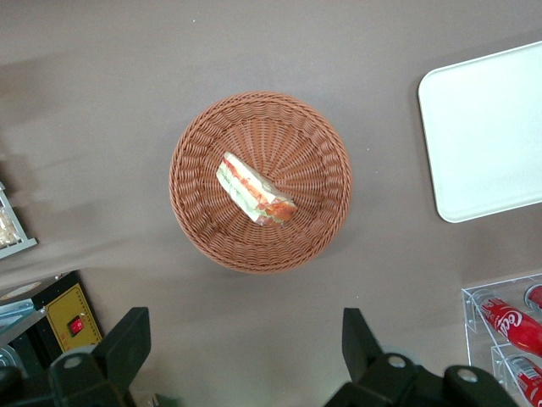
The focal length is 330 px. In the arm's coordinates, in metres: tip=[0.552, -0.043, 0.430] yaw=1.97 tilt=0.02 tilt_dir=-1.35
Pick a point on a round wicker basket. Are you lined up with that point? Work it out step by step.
Round wicker basket: pixel (198, 229)
Spot straight below the gripper: (267, 210)
Offset right in the picture ≈ -0.119 m
Offset up in the picture ≈ -0.046 m
Picture right, in the arm's axes = (cos(yaw), sin(yaw)) = (cos(1.97), sin(1.97)) = (-0.389, 0.921)
Picture up, in the arm's axes = (-sin(yaw), cos(yaw)) = (-0.921, -0.389)
Move = offset right × picture right + offset up × picture up = -0.119 × (-0.389, 0.921) + (-0.046) × (-0.921, -0.389) = (0.089, -0.092) m
Goal = tip + move = (0.552, -0.043) + (0.089, -0.092) = (0.641, -0.135) m
Distance to move = √(0.089² + (-0.092)²) = 0.128 m
Lined up (within 0.02 m)? 0.128 ≥ 0.02, so no
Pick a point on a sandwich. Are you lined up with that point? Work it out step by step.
Sandwich: pixel (254, 190)
Spot straight below the gripper: (267, 210)
Offset right in the picture ≈ -0.019 m
Offset up in the picture ≈ 0.027 m
Picture right, in the arm's axes = (cos(yaw), sin(yaw)) = (cos(1.97), sin(1.97)) = (-0.389, 0.921)
Picture up, in the arm's axes = (-sin(yaw), cos(yaw)) = (-0.921, -0.389)
Move = offset right × picture right + offset up × picture up = -0.019 × (-0.389, 0.921) + 0.027 × (-0.921, -0.389) = (-0.017, -0.028) m
Goal = tip + move = (0.552, -0.043) + (-0.017, -0.028) = (0.535, -0.071) m
Distance to move = √((-0.017)² + (-0.028)²) = 0.033 m
Lined up (within 0.02 m)? 0.033 ≥ 0.02, so no
